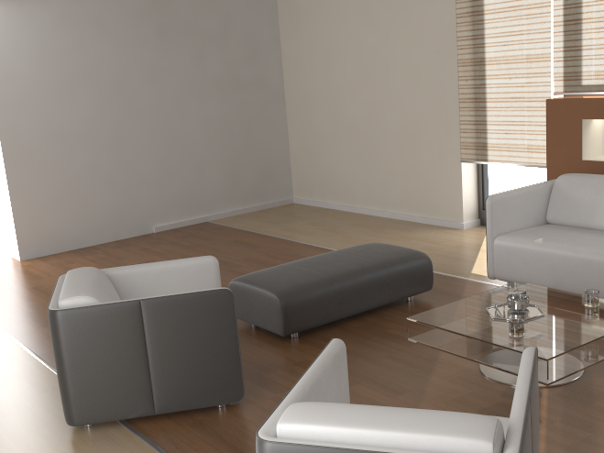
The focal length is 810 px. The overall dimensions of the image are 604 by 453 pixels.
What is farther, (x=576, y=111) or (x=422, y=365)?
(x=576, y=111)

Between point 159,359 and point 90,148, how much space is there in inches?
188

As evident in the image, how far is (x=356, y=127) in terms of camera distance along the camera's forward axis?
8.71m

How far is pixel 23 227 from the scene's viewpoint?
7936mm

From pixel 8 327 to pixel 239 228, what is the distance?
326 cm

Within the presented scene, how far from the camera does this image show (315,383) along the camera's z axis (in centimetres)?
280

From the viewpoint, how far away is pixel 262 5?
30.5 feet

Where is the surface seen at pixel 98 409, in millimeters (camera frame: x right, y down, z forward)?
(-1009, 907, 3945)

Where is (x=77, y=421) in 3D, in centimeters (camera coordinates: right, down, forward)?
(-111, 97, 394)

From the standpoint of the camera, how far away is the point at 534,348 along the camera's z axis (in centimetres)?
290

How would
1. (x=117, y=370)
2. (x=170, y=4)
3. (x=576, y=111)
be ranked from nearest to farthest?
(x=117, y=370)
(x=576, y=111)
(x=170, y=4)

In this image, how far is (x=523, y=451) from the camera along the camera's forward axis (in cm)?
224

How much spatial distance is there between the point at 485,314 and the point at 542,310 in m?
0.30

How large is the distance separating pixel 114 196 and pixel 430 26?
3.60 metres

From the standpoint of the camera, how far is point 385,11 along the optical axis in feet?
26.4

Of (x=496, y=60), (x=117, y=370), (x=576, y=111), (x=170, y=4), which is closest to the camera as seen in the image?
(x=117, y=370)

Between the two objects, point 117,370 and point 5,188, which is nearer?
point 117,370

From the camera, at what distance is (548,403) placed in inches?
156

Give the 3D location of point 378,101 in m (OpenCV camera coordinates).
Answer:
(0.77, -1.26, 8.36)

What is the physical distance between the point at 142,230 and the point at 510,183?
150 inches

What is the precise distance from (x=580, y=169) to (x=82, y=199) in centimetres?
476

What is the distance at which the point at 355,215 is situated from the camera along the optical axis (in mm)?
8840

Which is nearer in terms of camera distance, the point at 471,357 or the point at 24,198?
the point at 471,357
